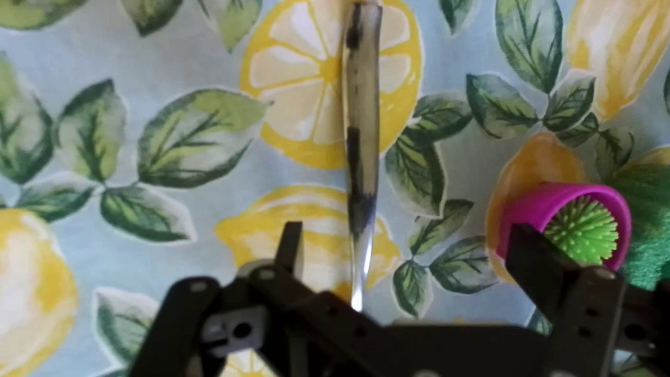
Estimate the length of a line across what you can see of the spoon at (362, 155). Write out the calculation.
Actual size ≈ 1.5 cm
Opposite edges: (346, 155), (379, 155)
Size in the image = 379 - 346 = 33 px
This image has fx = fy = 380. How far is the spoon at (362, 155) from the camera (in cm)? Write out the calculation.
Distance from the camera = focal length · actual size / size in the image = 380 · 1.5 / 33 = 17.3 cm
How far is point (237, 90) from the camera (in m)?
0.149
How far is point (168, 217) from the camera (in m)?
0.155
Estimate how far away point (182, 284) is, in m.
0.107
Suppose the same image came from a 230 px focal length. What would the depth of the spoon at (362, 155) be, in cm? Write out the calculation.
Distance from the camera = focal length · actual size / size in the image = 230 · 1.5 / 33 = 10.5 cm
